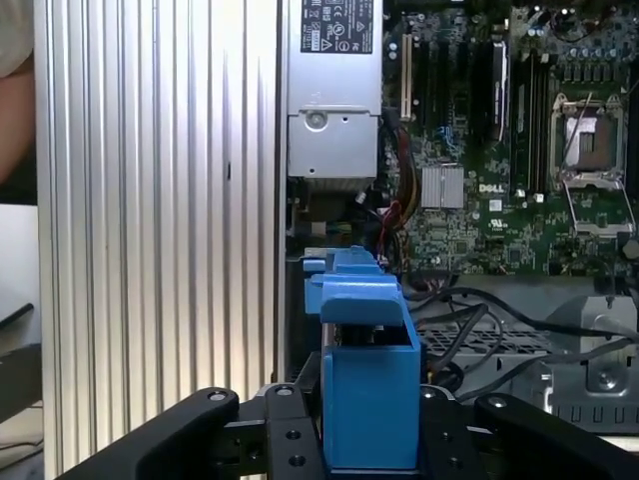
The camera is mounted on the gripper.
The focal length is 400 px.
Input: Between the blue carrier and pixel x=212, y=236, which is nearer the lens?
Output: The blue carrier.
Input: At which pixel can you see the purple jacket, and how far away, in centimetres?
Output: No purple jacket in this image.
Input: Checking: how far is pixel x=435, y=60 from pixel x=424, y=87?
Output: ~3.0cm.
